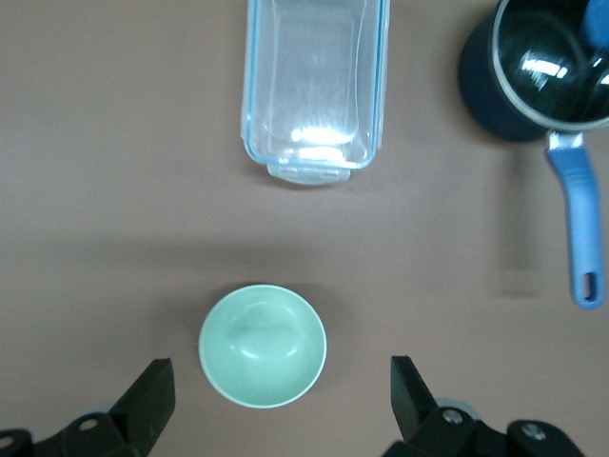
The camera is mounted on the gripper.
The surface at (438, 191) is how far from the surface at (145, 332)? 0.390 m
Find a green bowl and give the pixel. (264, 347)
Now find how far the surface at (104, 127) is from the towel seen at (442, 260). I don't see the towel anywhere in the frame.
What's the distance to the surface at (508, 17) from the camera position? 0.378 m
